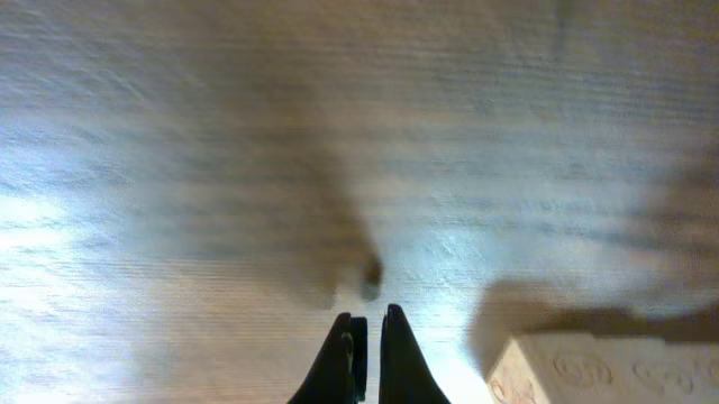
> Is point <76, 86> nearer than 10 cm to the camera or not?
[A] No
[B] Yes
[B] Yes
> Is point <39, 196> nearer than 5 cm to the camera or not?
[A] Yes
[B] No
[B] No
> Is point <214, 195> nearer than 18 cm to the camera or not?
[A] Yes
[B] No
[A] Yes
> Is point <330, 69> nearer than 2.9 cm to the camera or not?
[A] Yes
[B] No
[B] No
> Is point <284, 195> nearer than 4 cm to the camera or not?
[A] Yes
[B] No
[B] No
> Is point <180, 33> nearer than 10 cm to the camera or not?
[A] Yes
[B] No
[A] Yes
